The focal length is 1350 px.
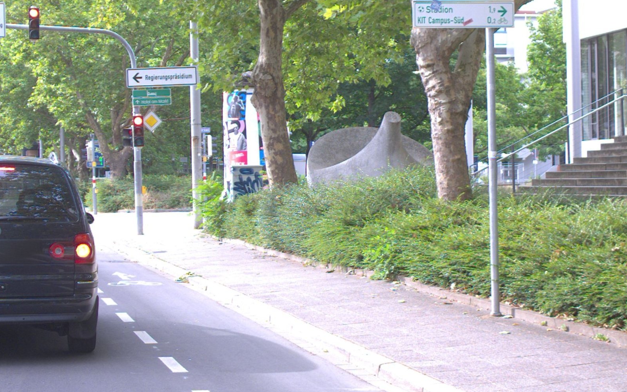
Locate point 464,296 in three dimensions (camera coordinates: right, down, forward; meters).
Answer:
(1.63, 1.08, 14.64)

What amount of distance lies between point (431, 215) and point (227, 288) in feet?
9.94

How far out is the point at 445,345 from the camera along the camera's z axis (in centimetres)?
1155

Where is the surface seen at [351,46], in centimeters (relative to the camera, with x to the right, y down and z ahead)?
(87, -336, 3063)

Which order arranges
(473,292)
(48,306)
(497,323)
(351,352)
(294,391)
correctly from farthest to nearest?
(473,292) > (497,323) > (351,352) > (48,306) > (294,391)

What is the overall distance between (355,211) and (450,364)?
29.2ft

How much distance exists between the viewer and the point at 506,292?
1317 cm

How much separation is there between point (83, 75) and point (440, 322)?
4845 centimetres

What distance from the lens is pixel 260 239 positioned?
2587 cm

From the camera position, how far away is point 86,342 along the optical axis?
1135cm

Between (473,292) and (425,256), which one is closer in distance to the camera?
(473,292)

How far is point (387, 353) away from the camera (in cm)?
1138

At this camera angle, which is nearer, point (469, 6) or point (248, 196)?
point (469, 6)

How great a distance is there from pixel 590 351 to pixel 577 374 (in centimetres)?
99

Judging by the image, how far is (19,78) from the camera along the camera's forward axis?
73.1 meters

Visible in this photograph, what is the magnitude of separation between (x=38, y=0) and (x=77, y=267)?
4817cm

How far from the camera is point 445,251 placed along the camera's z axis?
601 inches

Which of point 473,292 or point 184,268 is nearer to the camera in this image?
point 473,292

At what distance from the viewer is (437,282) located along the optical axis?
1573 cm

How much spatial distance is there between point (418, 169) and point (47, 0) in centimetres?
3975

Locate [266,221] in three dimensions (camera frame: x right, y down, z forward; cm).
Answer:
(-83, 45, 2398)

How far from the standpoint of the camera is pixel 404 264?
16.6 m

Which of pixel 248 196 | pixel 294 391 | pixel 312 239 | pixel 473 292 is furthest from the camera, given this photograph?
pixel 248 196
